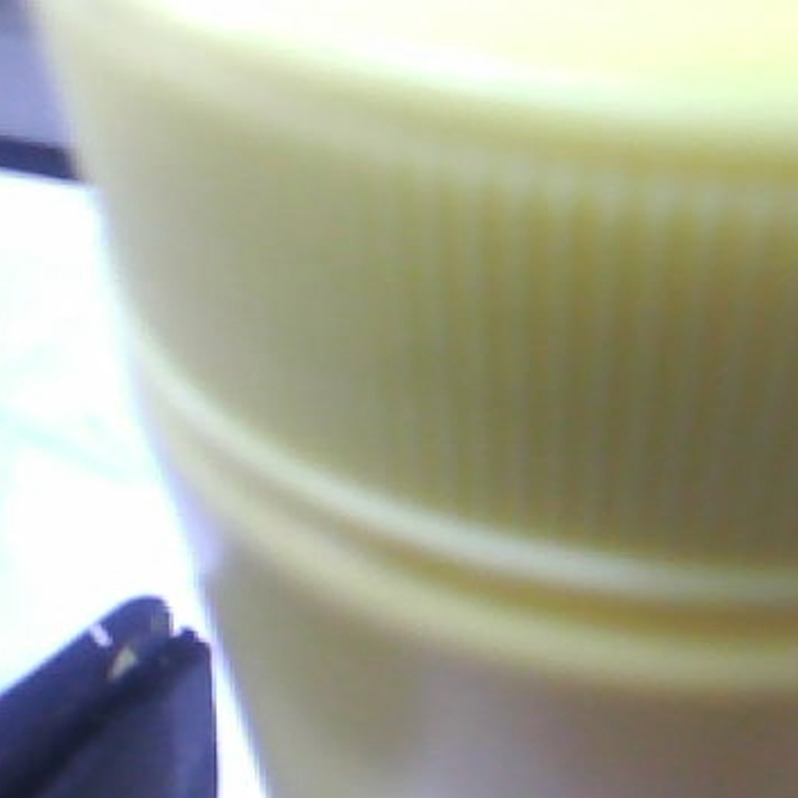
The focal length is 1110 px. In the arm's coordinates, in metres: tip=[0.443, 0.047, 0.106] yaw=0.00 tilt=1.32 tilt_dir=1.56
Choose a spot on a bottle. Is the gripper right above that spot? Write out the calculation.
Bottle: pixel (695, 278)
Going straight down, the gripper lands at: (569, 702)
Gap right in the image: about 0.016 m
Gap up in the image: about 0.042 m
Image right, in the arm's axes = (cos(yaw), sin(yaw)) = (cos(0.00), sin(0.00)) = (1.000, 0.000)
Image up, in the arm's axes = (-sin(yaw), cos(yaw)) = (0.000, 1.000)
Move = gap right * image right + gap up * image up = 0.016 * (1.000, 0.000) + 0.042 * (0.000, 1.000) = (0.016, 0.042) m
Goal = tip + move = (0.443, 0.047) + (0.016, 0.042) = (0.459, 0.089) m
Distance to move = sqrt(0.016^2 + 0.042^2) = 0.045 m
Lined up (within 0.02 m)? 0.045 >= 0.02, so no
